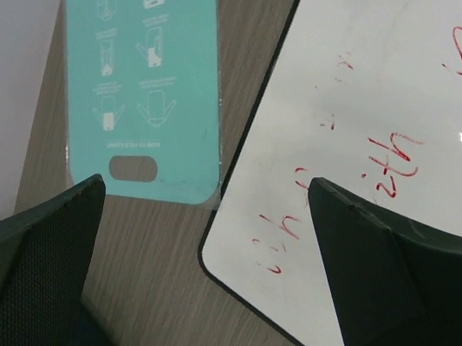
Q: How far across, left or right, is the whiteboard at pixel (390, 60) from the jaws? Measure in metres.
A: 0.139 metres to the right
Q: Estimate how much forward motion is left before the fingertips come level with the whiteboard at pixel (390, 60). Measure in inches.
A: about 5.2 inches
